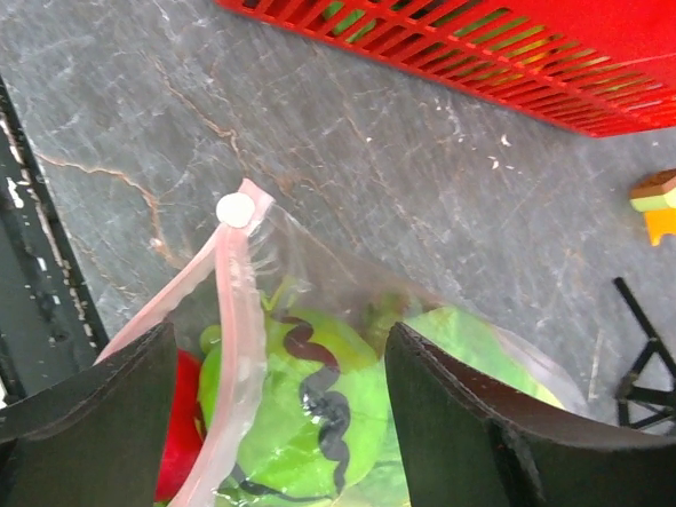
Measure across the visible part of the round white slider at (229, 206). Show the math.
Real size: about 1.7 cm
Edge pixels: (217, 202), (252, 215)
Size in the image = sqrt((252 - 217)^2 + (215 - 202)^2) = 37 px
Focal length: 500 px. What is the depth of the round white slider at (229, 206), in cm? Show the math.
Depth = focal length * real size / size in the image = 500 * 1.7 / 37 = 23.0 cm
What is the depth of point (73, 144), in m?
0.266
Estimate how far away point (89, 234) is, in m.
0.268
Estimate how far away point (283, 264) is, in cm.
31.8
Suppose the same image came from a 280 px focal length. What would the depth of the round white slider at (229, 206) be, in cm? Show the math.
Depth = focal length * real size / size in the image = 280 * 1.7 / 37 = 12.9 cm
